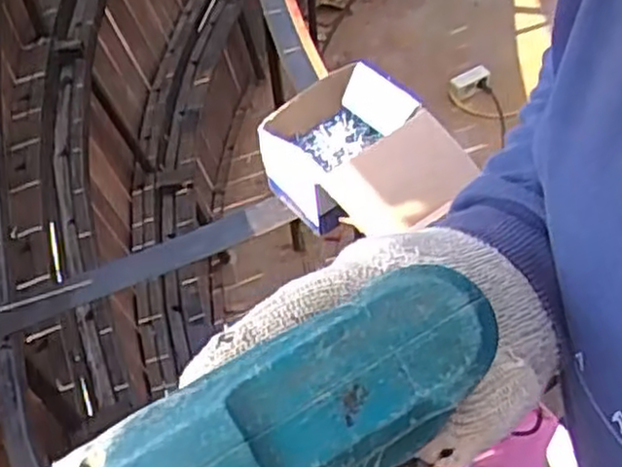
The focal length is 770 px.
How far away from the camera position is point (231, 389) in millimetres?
229

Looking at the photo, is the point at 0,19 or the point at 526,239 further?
the point at 0,19

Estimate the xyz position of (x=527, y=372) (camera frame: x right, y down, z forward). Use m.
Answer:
(0.082, 0.052, 0.288)

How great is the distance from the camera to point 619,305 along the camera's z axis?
0.273 metres

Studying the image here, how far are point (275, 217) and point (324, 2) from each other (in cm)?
168.0

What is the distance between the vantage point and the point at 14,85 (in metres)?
1.145

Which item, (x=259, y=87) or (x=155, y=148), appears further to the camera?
(x=259, y=87)

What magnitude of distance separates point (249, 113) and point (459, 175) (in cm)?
141.5

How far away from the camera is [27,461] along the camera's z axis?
60.3 centimetres

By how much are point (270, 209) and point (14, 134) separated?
1.771ft

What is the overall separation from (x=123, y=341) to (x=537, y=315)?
1.017 metres

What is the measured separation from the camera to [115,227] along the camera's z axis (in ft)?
4.275

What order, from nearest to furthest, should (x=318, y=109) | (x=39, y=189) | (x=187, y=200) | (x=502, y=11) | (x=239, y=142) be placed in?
(x=318, y=109) < (x=39, y=189) < (x=187, y=200) < (x=239, y=142) < (x=502, y=11)

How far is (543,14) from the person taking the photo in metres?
2.250

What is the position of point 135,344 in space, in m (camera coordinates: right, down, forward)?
(-0.282, 0.179, 1.234)

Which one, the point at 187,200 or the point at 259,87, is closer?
the point at 187,200

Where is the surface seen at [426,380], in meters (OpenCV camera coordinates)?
(0.036, 0.045, 0.235)

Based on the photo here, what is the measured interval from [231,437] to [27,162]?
94.0 cm

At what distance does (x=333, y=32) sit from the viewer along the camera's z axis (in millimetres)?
2202

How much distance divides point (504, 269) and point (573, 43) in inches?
3.61

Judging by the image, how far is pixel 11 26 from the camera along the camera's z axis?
114.2 cm

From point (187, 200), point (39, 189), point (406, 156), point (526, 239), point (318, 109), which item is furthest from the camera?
point (187, 200)

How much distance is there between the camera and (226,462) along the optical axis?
21.7 centimetres
